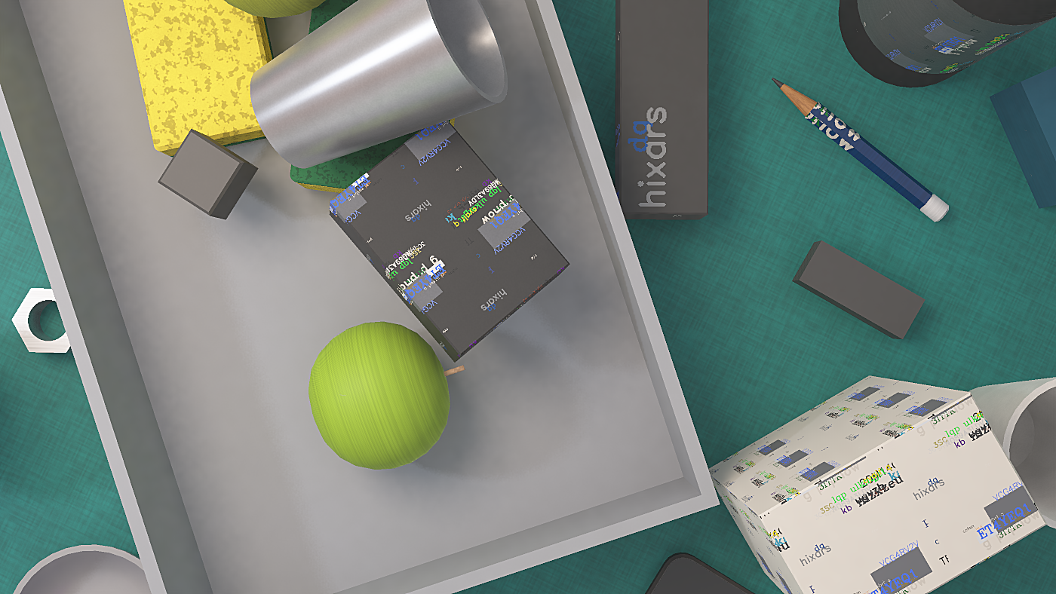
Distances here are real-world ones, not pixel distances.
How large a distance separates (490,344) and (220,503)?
0.525 feet

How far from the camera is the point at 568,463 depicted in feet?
2.29

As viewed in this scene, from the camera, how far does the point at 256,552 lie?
69.8cm

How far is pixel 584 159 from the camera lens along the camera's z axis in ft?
2.15

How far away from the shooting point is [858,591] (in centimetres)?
54.0

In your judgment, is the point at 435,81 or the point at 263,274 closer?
the point at 435,81

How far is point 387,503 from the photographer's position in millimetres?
698

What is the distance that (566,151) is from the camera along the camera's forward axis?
2.301ft

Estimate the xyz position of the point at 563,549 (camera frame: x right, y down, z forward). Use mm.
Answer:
(16, 116, 626)

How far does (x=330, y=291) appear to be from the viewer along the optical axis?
70.0 centimetres

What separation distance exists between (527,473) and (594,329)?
8.1 cm

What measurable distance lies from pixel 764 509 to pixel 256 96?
288 mm

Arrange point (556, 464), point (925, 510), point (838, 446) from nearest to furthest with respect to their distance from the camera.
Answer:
point (925, 510), point (838, 446), point (556, 464)

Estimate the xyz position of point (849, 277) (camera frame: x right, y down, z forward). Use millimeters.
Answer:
(161, -10, 685)

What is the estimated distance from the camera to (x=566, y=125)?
701mm

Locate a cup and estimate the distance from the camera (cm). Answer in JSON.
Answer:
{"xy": [378, 77], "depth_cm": 58.8}

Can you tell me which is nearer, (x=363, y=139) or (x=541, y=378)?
(x=363, y=139)

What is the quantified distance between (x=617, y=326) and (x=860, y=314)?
0.12 metres
